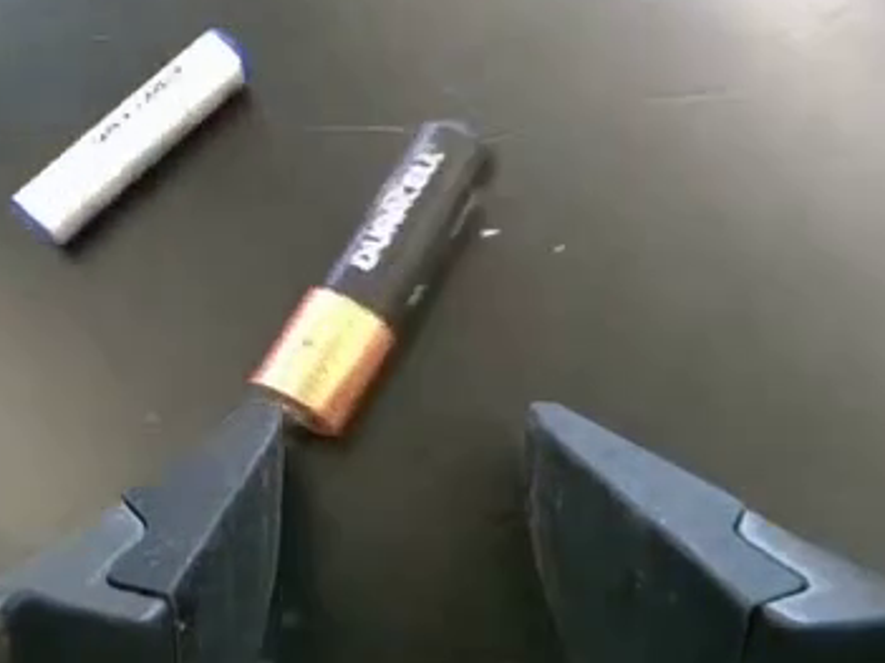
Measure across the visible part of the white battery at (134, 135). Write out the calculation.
True size ≈ 1.1 cm
Opposite edges: (112, 110), (157, 161)
Size in pixels = √((157 - 112)² + (161 - 110)²) = 68 px
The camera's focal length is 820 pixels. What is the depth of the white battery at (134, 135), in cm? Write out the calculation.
Depth = focal length × true size / size in pixels = 820 × 1.1 / 68 = 13.3 cm
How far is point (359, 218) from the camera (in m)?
0.13
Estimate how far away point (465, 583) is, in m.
0.11
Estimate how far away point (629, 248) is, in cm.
12.4
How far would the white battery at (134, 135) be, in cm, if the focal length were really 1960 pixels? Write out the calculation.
Depth = focal length × true size / size in pixels = 1960 × 1.1 / 68 = 31.7 cm
